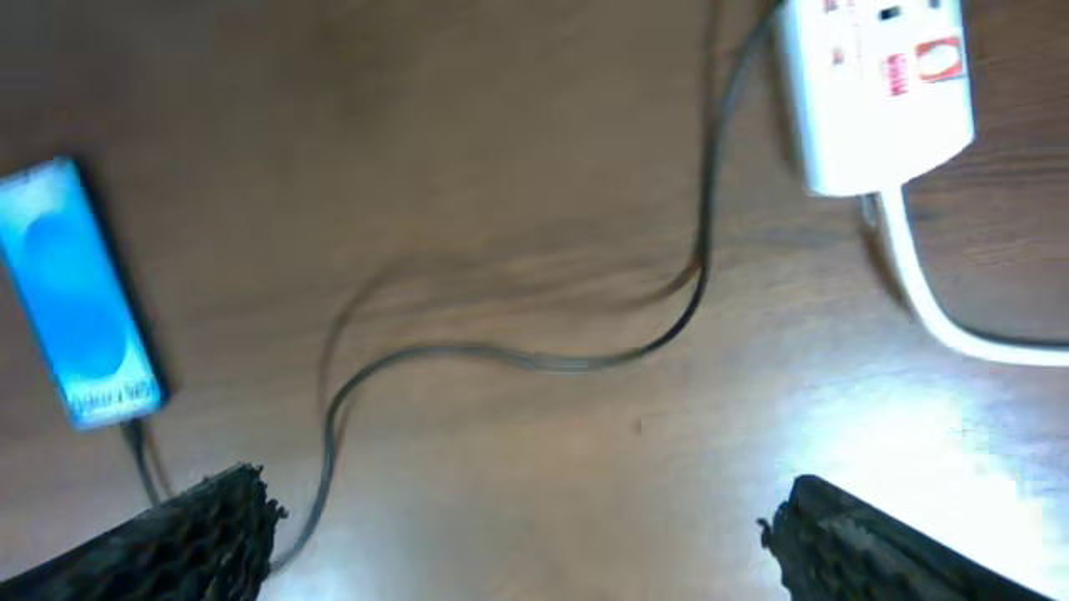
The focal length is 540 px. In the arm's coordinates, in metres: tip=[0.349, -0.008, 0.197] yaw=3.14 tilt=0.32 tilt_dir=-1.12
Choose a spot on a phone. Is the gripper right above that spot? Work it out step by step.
Phone: at (60, 267)
Spot straight below the gripper: (585, 309)
Offset right in the picture ≈ -0.325 m
Offset up in the picture ≈ 0.018 m
Picture right, in the arm's axes = (cos(yaw), sin(yaw)) = (cos(3.14), sin(3.14)) = (-1.000, 0.002)
Picture up, in the arm's axes = (-sin(yaw), cos(yaw)) = (-0.002, -1.000)
Move = offset right * picture right + offset up * picture up = -0.325 * (-1.000, 0.002) + 0.018 * (-0.002, -1.000) = (0.325, -0.019) m
New position = tip + move = (0.349, -0.008) + (0.325, -0.019) = (0.674, -0.027) m
Distance to move = sqrt(0.325^2 + (-0.019)^2) = 0.326 m
Lined up (within 0.02 m)? 0.326 >= 0.02, so no
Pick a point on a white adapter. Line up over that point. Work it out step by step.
White adapter: at (874, 50)
Spot straight below the gripper: (585, 309)
Offset right in the picture ≈ 0.124 m
Offset up in the picture ≈ 0.122 m
Picture right, in the arm's axes = (cos(yaw), sin(yaw)) = (cos(3.14), sin(3.14)) = (-1.000, 0.002)
Picture up, in the arm's axes = (-sin(yaw), cos(yaw)) = (-0.002, -1.000)
Move = offset right * picture right + offset up * picture up = 0.124 * (-1.000, 0.002) + 0.122 * (-0.002, -1.000) = (-0.124, -0.122) m
New position = tip + move = (0.349, -0.008) + (-0.124, -0.122) = (0.225, -0.130) m
Distance to move = sqrt((-0.124)^2 + (-0.122)^2) = 0.174 m
Lined up before the move (within 0.02 m)? 0.174 >= 0.02, so no
